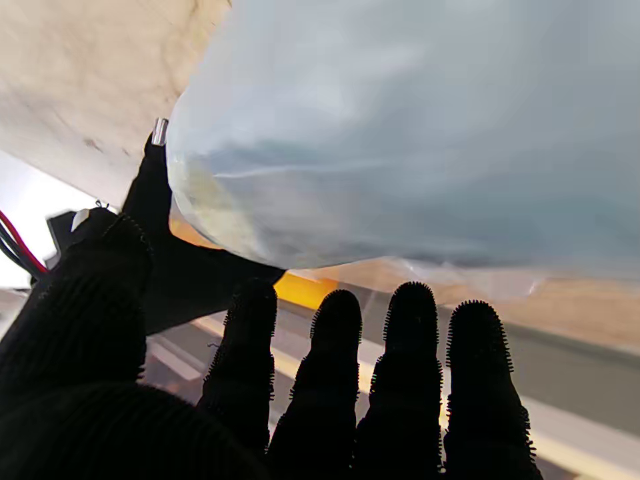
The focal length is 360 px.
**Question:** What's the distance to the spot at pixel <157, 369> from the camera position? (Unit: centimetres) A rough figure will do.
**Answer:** 79 centimetres

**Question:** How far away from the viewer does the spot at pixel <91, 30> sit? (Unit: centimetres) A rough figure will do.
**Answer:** 21 centimetres

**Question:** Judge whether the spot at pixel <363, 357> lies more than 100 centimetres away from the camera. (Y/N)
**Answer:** N

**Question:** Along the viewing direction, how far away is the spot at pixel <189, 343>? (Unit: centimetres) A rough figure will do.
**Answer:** 77 centimetres

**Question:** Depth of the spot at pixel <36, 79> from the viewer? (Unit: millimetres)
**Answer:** 307 millimetres

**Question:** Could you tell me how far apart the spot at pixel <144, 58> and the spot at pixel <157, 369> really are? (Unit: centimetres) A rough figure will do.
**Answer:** 74 centimetres

